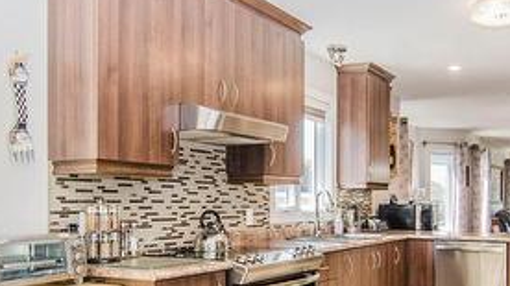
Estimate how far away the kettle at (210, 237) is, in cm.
310.7
